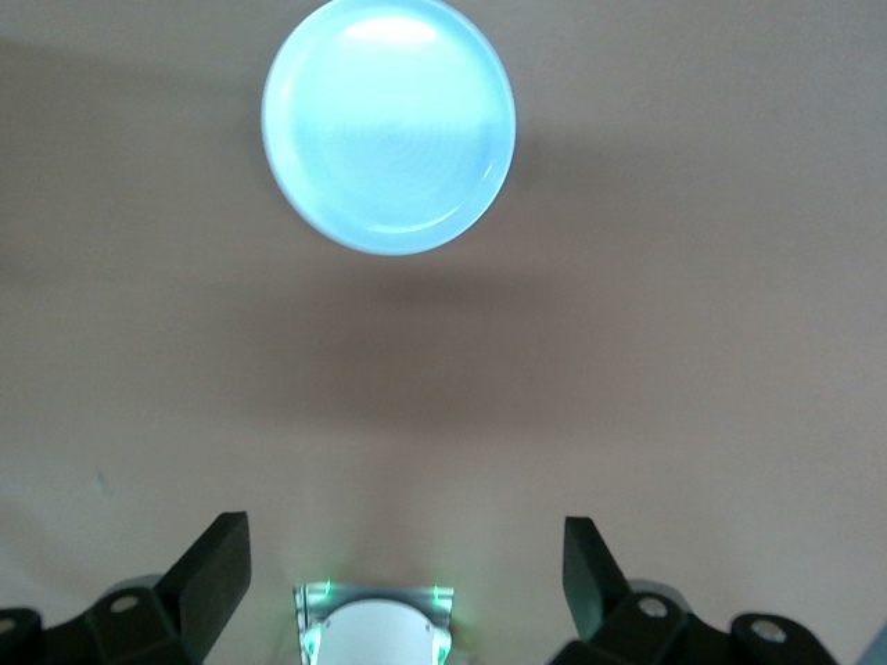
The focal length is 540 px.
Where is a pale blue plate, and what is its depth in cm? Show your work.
Pixel: (390, 125)
Edge pixels: (262, 127), (514, 127)
Size in the image = 514 − 262 = 252 px
Physical size ≈ 18.8 cm
Distance from the camera = focal length × physical size ÷ size in the image = 540 × 18.8 ÷ 252 = 40.3 cm
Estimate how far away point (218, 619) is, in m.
0.13
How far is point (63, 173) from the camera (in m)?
0.42
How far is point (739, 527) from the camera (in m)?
0.62
